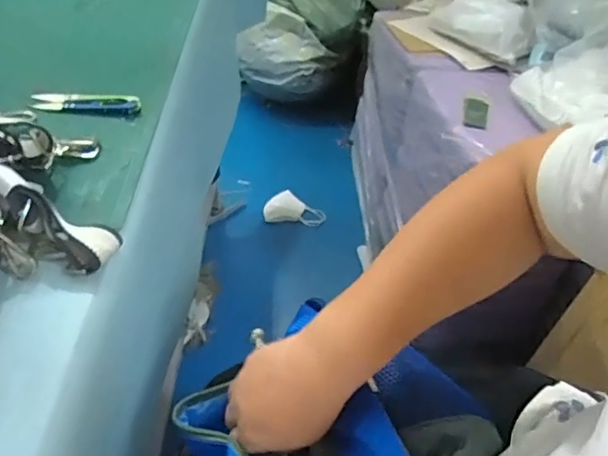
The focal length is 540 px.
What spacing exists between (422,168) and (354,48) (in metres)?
0.724

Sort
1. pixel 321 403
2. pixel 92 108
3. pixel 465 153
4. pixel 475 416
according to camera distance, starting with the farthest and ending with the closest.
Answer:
pixel 465 153
pixel 92 108
pixel 475 416
pixel 321 403

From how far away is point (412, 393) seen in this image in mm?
458

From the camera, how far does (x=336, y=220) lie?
1487mm

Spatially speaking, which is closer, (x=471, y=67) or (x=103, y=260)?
(x=103, y=260)

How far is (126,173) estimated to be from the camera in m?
0.501

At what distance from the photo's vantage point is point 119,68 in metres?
1.223

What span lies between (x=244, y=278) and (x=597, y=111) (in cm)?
83.4

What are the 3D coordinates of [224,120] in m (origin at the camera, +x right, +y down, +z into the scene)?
(-0.202, -0.271, 1.359)

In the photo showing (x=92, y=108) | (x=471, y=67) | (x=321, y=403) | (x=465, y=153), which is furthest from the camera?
(x=471, y=67)

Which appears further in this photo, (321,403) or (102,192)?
(102,192)

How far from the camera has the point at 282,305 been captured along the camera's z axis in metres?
1.351

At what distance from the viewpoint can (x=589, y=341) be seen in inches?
31.87

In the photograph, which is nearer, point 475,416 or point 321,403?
point 321,403

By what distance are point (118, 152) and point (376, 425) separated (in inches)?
13.29

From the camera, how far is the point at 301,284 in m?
1.394

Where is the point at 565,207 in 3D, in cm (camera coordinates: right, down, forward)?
(16.8, -1.3, 35.4)

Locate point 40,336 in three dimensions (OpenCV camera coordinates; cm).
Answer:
(-18.9, 7.7, 38.9)

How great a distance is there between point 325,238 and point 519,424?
3.280 feet

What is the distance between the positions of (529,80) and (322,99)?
2.678ft

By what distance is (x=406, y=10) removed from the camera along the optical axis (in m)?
1.416

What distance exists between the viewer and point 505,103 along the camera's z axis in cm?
105.5

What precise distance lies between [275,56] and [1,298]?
1.326m
